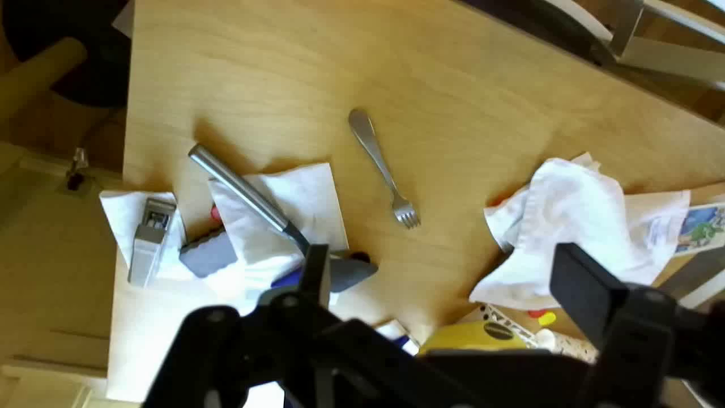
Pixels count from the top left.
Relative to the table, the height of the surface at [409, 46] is 0.0 centimeters.
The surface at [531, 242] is 4.3 centimeters above the table.
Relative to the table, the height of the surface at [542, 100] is 0.0 centimeters.
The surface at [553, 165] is 1.8 centimeters above the table.
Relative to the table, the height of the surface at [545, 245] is 4.2 centimeters.
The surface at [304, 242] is 2.2 centimeters above the table.
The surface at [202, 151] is 1.7 centimeters above the table.
